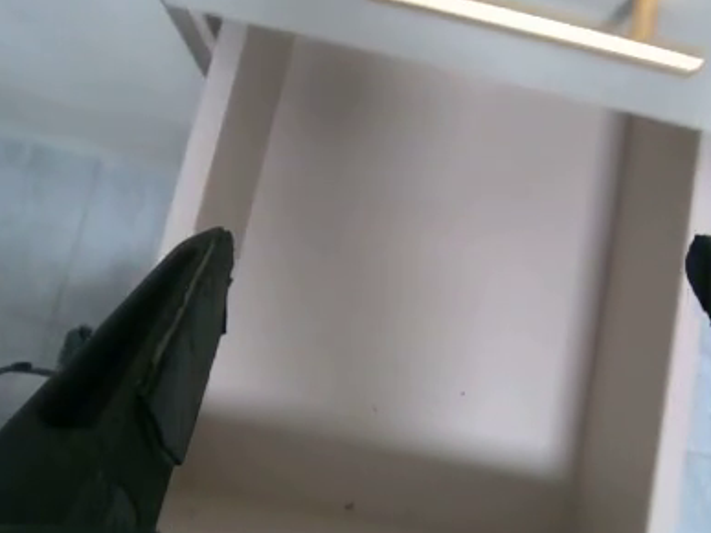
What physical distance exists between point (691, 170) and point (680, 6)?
16.4cm

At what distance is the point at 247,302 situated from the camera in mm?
514

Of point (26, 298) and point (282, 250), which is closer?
point (282, 250)

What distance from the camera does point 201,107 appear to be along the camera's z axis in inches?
16.53

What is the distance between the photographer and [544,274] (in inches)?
20.30

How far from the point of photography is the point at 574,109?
539 mm

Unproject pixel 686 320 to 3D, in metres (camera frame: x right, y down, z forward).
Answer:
(0.221, 0.036, 0.378)

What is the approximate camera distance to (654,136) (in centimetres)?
47.4

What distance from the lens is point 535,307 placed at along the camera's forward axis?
0.511 metres

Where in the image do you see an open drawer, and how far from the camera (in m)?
(441, 304), 0.515 m

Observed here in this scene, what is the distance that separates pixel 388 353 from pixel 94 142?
1.503ft

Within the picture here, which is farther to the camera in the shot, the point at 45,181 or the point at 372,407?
the point at 45,181

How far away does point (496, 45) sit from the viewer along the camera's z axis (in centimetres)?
33.7

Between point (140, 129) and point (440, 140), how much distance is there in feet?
0.992

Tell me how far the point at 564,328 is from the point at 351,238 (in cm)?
20.2

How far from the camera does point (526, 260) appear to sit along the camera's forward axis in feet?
1.703

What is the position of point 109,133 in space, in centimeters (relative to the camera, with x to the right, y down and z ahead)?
(-26.1, -14.3, 66.9)
